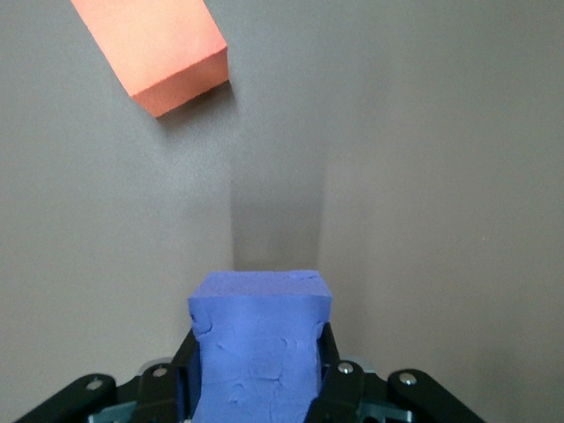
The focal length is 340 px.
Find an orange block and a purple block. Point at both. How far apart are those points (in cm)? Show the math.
Orange block: pixel (163, 48), depth ~ 17.6 cm
Purple block: pixel (257, 321), depth ~ 13.6 cm
Offset across the image ~ 13.9 cm
Depth offset = 17.6 - 13.6 = 4.0 cm
Total distance = sqrt(offset across the image**2 + depth offset**2) = sqrt(13.9**2 + 4.0**2) = 14.5 cm
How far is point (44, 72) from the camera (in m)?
0.223
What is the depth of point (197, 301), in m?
0.135
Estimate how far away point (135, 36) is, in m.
0.174
